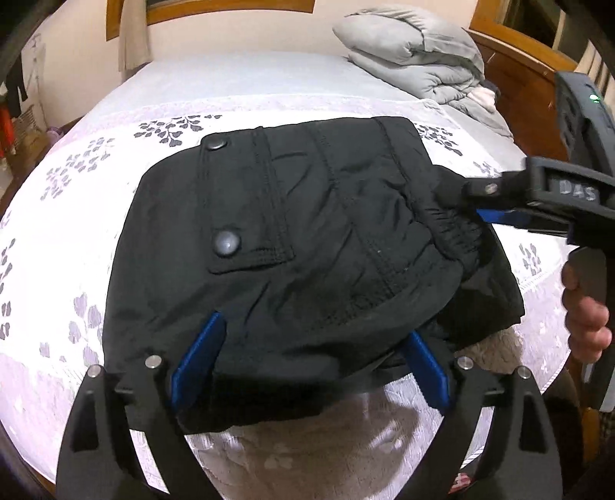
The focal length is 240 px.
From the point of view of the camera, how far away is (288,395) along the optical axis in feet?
0.363

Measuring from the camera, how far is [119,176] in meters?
0.244

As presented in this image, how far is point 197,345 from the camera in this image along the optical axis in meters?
0.076

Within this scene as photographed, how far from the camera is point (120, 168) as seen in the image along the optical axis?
25.5 cm

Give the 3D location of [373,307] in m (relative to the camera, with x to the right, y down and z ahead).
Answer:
(0.033, 0.028, 0.116)

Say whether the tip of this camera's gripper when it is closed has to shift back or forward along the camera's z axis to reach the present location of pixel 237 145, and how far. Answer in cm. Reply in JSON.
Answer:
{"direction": "forward", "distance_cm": 2.5}

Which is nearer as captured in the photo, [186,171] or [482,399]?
[482,399]

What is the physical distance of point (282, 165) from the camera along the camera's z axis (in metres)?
0.151

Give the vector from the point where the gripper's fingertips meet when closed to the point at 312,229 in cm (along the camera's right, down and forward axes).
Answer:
(0.2, -4.8, 0.2)

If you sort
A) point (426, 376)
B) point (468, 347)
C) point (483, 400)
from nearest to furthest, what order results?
1. point (483, 400)
2. point (426, 376)
3. point (468, 347)

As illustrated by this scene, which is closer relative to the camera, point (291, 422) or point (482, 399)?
point (482, 399)

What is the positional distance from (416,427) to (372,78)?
45.62 inches

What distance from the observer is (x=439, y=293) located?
0.111m

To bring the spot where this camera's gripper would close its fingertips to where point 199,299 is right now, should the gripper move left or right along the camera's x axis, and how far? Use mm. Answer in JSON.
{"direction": "left", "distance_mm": 60}

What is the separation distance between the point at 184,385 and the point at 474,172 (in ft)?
1.864

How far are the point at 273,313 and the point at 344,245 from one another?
53 millimetres

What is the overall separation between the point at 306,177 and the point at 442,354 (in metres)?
0.125

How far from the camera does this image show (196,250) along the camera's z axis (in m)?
0.128

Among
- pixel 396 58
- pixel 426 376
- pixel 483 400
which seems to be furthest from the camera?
pixel 396 58

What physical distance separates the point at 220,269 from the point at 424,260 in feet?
0.375

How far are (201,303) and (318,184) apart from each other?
100 mm

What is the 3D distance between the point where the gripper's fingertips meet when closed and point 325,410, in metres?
0.080

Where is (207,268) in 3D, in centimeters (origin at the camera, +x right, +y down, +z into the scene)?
(-5.7, 0.8, 12.4)

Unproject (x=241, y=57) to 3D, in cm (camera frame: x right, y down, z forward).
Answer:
(-32.9, -96.5, 83.1)

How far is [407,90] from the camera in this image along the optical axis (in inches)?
29.74

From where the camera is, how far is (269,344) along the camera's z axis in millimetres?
115

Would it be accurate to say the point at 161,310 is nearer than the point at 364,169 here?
Yes
